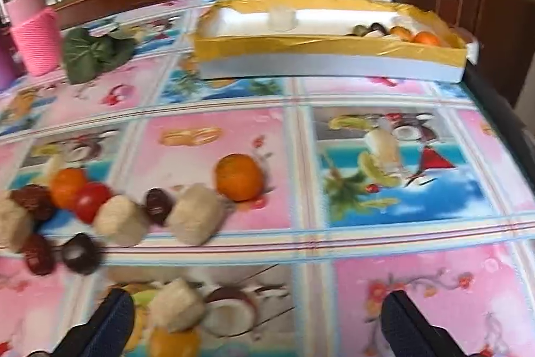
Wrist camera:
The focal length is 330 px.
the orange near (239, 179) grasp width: 3.1 cm.
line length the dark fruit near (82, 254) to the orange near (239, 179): 10.9 cm.
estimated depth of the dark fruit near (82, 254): 17.9 cm.
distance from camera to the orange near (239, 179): 20.1 cm.
